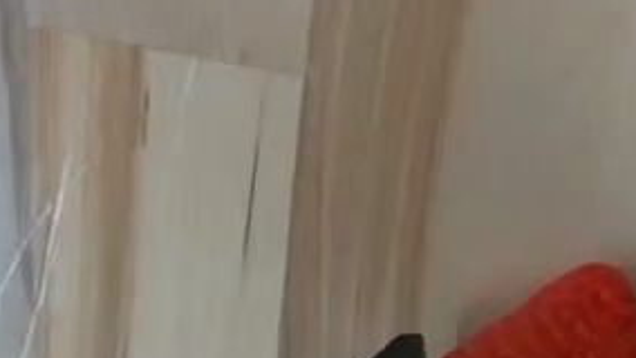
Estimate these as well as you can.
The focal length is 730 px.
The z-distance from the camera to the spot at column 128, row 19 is twelve centimetres.
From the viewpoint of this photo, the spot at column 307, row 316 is twelve centimetres away.
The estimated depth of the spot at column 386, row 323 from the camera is twelve centimetres.
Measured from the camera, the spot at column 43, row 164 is thirteen centimetres away.
